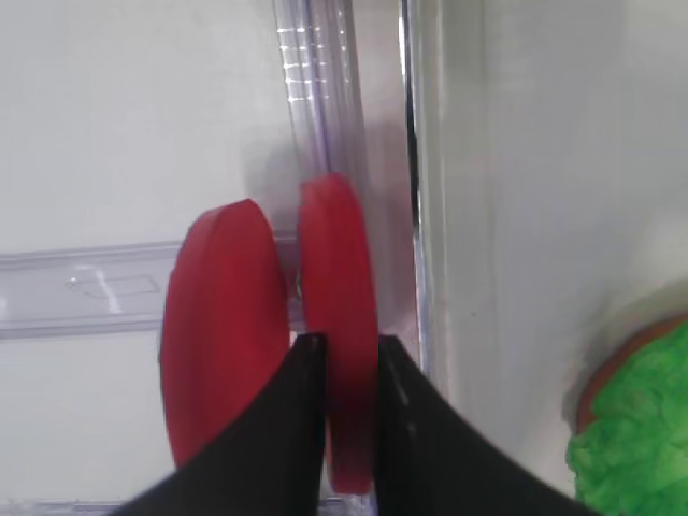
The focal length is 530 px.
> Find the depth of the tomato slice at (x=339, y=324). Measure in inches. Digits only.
3.9
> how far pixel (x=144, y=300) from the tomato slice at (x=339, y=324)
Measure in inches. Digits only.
4.8
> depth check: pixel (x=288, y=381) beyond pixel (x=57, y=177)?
No
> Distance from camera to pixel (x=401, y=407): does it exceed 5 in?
No
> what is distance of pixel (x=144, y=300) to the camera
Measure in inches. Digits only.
7.7
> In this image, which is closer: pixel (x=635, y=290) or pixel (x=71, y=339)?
pixel (x=635, y=290)
